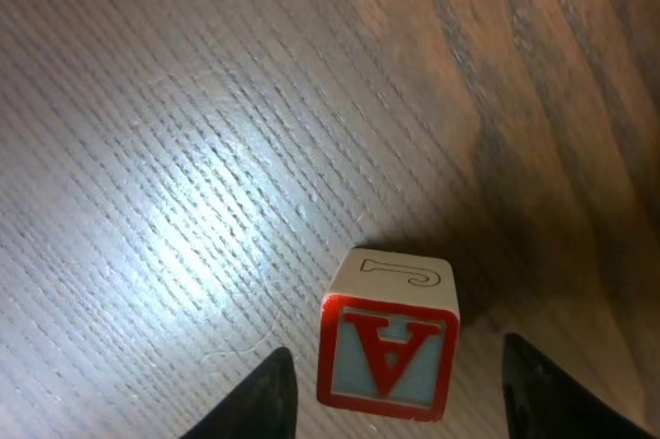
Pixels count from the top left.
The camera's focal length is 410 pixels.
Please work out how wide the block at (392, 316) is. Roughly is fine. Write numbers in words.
three centimetres
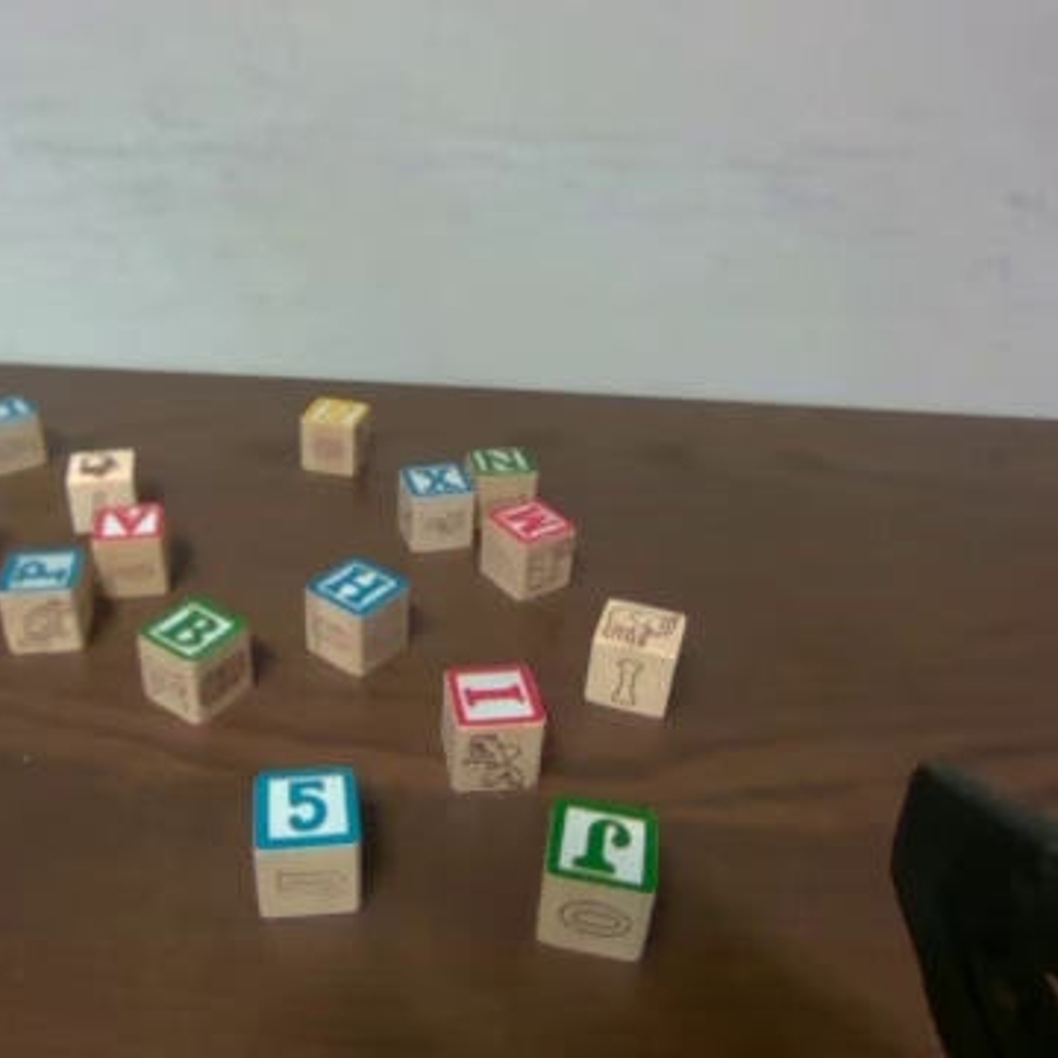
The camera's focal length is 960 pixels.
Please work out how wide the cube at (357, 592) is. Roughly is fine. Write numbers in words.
four centimetres
